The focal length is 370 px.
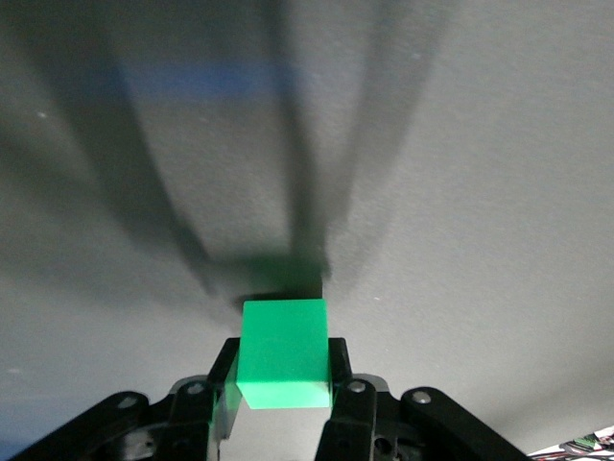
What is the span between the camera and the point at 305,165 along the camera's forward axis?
0.108m

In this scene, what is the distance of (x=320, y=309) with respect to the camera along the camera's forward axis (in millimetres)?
151

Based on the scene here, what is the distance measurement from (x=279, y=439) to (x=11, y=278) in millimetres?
313

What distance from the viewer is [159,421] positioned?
11.0 centimetres

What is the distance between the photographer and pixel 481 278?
0.164 m

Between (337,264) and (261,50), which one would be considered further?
(337,264)

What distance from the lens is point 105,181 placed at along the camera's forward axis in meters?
0.106

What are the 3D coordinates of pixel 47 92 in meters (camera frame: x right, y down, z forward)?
(-0.061, -0.033, 0.085)

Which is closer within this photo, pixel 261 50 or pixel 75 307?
pixel 261 50

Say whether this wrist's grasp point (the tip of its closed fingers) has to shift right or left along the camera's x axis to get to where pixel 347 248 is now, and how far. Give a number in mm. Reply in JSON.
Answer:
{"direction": "right", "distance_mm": 24}

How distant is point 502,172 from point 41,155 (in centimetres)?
13.2

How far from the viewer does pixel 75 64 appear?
0.266 ft

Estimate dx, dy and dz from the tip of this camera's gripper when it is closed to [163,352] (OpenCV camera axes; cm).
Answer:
(-6.8, 0.1, 3.3)

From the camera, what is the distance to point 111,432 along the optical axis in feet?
0.323

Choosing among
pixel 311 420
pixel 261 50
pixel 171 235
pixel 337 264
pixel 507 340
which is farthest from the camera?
pixel 311 420

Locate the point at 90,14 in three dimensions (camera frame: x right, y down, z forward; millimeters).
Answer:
(-44, -44, 74)

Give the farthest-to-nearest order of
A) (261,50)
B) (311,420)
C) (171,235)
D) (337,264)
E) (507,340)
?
(311,420) > (507,340) > (337,264) > (171,235) > (261,50)

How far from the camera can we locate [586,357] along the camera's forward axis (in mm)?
256

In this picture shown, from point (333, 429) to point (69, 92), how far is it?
0.335ft

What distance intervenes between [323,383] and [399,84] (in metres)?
0.100

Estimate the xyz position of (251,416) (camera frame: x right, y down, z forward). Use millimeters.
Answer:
(-47, 147, 300)

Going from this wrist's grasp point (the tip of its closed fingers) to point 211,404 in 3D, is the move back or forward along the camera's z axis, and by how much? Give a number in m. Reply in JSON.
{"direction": "back", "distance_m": 0.053}

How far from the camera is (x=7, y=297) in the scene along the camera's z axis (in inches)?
5.76

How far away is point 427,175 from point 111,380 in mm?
217

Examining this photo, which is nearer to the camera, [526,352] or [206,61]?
[206,61]

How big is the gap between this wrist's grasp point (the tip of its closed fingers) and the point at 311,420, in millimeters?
192
